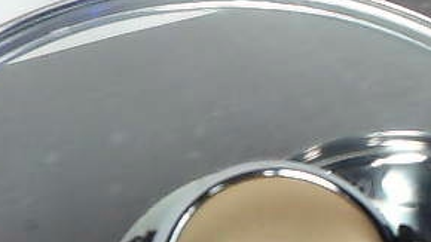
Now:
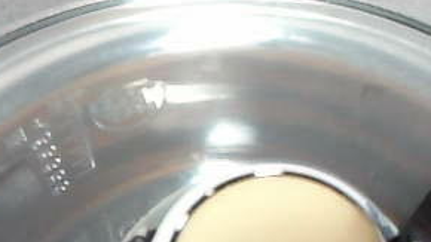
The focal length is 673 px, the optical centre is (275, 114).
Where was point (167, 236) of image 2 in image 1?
moved
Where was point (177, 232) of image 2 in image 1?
moved
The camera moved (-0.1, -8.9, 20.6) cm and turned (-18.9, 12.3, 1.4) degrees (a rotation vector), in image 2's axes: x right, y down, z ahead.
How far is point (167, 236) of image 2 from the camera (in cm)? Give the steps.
In image 1: it moved, so can't triangulate
Estimated depth ≈ 12.0 cm
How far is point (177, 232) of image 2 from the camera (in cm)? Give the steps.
In image 1: it moved, so can't triangulate
Estimated depth ≈ 12.0 cm
